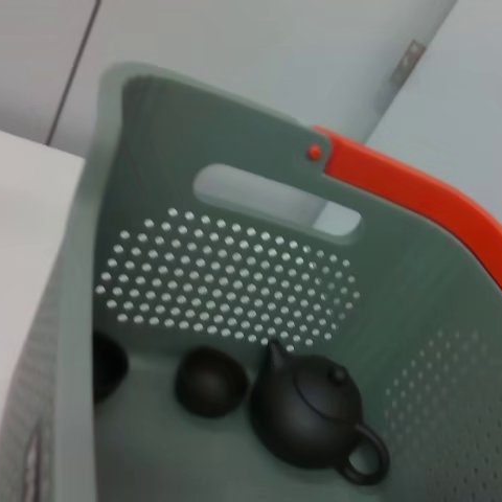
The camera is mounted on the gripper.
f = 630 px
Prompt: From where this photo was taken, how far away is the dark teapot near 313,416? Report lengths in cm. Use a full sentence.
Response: Looking through the camera, the dark teapot near 313,416 is about 40.6 centimeters away.

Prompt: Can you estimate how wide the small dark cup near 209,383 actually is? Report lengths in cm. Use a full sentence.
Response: From the image, the width of the small dark cup near 209,383 is estimated at 4.7 centimeters.

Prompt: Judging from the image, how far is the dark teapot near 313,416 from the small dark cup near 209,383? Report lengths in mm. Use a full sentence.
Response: The direct distance between the dark teapot near 313,416 and the small dark cup near 209,383 works out to 72 millimeters.

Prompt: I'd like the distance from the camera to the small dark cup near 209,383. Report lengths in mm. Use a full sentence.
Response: The z-distance from the camera to the small dark cup near 209,383 is 417 millimeters.

